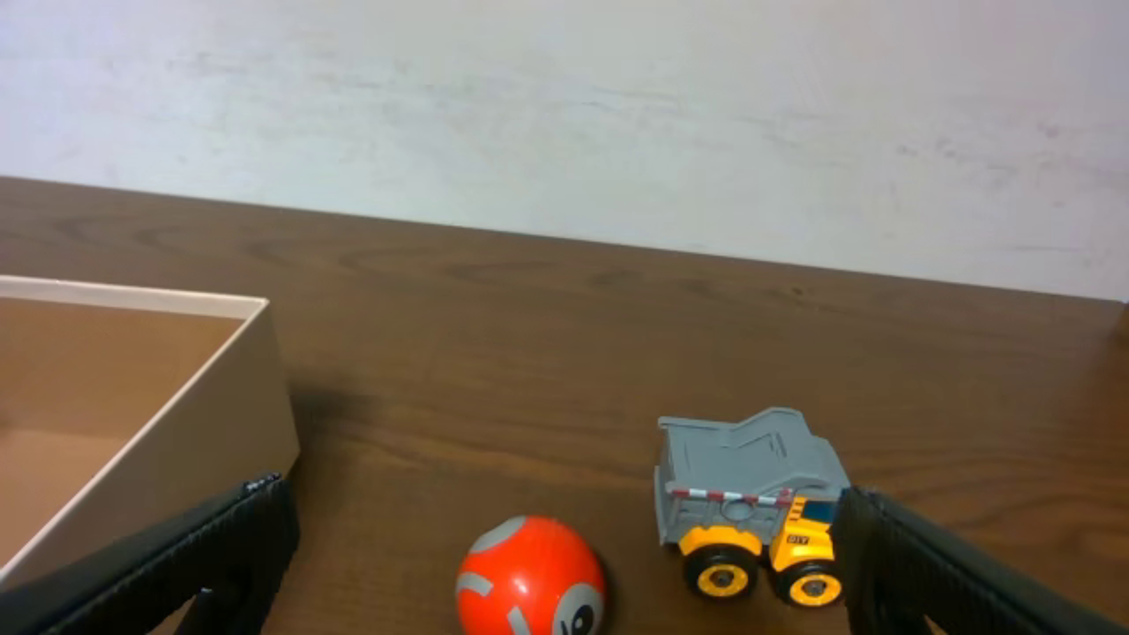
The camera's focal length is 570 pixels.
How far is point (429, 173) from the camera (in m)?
0.585
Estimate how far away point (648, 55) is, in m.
0.512
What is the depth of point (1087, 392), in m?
0.441
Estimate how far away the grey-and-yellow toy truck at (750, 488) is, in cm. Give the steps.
Real size ≈ 8.1 cm
Edges: (744, 593), (755, 415)
Size in pixels = √((755 - 744)² + (593 - 415)²) = 178 px
Distance = focal length × real size / size in pixels = 570 × 8.1 / 178 = 25.9 cm
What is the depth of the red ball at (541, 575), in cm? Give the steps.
Real size ≈ 5.5 cm
Edges: (459, 575), (602, 575)
Size in pixels = 602 - 459 = 143 px
Distance = focal length × real size / size in pixels = 570 × 5.5 / 143 = 21.9 cm
